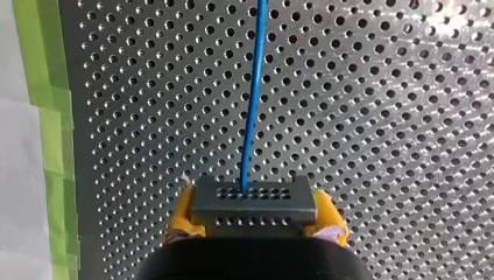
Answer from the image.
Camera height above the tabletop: 34.9 cm.
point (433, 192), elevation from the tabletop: 0.0 cm.
